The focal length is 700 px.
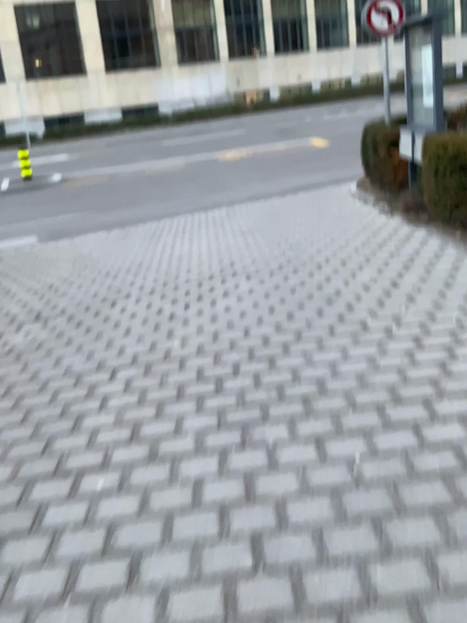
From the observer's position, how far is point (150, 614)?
2074 millimetres

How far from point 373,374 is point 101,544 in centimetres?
167

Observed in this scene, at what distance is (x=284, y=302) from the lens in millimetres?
4928

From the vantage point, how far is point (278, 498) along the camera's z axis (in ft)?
8.48

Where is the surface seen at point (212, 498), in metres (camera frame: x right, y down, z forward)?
(-0.08, 0.69, 2.63)

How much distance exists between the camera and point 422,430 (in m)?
2.93

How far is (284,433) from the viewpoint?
3064mm

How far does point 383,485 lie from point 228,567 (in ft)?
2.19

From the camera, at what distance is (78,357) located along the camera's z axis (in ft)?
14.6

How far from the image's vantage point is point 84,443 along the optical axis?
3235 mm

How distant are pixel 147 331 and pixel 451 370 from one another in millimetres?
2081

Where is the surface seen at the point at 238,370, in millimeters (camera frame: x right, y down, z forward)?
(29, 320, 3826)

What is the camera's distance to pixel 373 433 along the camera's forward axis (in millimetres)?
2963

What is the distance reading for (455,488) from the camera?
8.22ft

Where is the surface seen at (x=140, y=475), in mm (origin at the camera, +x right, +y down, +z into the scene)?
(-375, 660, 2870)
